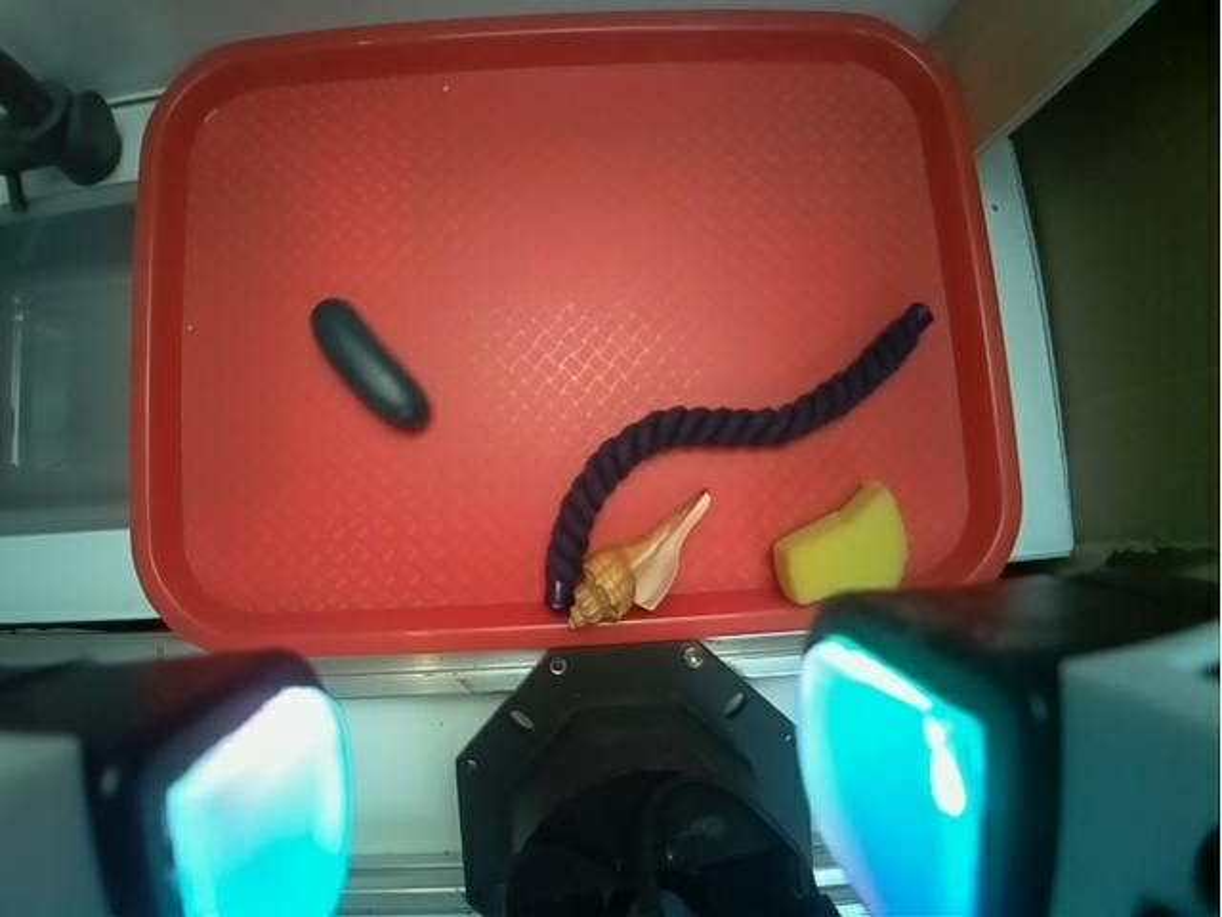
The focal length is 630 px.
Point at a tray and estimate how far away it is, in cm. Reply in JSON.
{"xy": [163, 342], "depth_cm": 29.0}
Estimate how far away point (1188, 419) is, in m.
0.239
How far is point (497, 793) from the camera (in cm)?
26.7
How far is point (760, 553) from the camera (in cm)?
29.2
